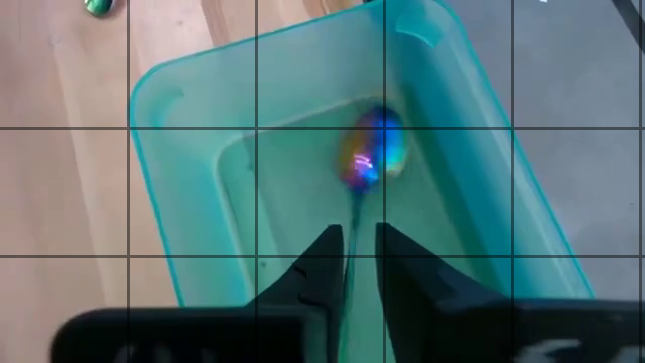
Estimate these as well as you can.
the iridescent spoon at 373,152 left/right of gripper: right
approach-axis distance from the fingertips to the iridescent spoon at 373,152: 6.5 cm
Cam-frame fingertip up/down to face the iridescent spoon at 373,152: up
